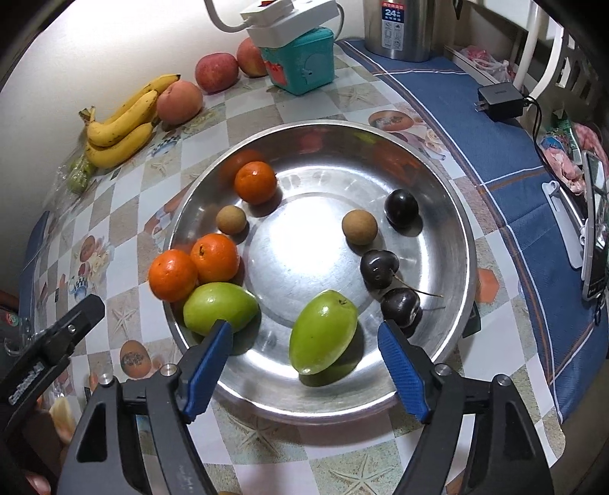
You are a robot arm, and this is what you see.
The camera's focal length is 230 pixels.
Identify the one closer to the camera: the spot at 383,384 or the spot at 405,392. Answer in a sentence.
Of the spot at 383,384 and the spot at 405,392, the shallower in depth is the spot at 405,392.
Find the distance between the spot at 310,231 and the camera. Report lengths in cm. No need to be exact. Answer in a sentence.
The distance between the camera and the spot at 310,231 comes out to 19 centimeters.
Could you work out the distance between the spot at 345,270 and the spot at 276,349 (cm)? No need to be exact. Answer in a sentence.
The segment joining the spot at 345,270 and the spot at 276,349 has a length of 8 centimeters.
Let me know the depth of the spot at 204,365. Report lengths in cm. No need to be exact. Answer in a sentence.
The range from the camera to the spot at 204,365 is 7 centimeters.
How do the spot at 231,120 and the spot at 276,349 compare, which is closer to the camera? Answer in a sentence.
Of the two, the spot at 231,120 and the spot at 276,349, the one nearest the camera is the spot at 276,349.
